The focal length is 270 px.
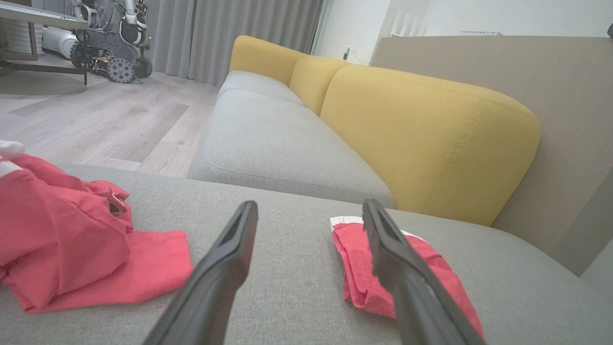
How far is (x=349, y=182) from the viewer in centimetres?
72.0

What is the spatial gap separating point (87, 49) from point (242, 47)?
1330 millimetres

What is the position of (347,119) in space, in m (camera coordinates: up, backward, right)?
(0.247, -1.270, 0.196)

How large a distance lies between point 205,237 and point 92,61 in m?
2.83

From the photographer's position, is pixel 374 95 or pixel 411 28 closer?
pixel 374 95

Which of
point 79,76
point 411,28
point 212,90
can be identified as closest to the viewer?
point 411,28

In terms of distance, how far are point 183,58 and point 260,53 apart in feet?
3.98

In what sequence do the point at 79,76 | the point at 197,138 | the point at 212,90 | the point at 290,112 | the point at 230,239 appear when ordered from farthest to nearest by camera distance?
the point at 212,90
the point at 79,76
the point at 197,138
the point at 290,112
the point at 230,239

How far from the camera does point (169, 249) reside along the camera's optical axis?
0.882 ft

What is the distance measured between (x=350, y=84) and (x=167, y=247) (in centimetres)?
122.7

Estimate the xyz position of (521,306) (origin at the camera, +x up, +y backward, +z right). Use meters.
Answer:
(-0.191, -0.359, 0.307)

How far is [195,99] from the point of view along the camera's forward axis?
8.196 feet

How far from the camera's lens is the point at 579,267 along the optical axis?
2.422 ft

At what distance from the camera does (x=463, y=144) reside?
0.68 m

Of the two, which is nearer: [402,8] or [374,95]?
[374,95]

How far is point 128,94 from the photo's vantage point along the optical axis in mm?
2078

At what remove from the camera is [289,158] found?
2.336ft

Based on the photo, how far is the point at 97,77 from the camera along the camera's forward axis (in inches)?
89.65

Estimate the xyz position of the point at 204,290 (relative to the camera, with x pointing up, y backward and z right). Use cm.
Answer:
(-3.0, -6.5, -2.6)

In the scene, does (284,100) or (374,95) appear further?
(284,100)

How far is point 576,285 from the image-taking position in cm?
48.0

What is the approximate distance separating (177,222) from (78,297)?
134mm

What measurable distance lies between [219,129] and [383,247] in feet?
2.65
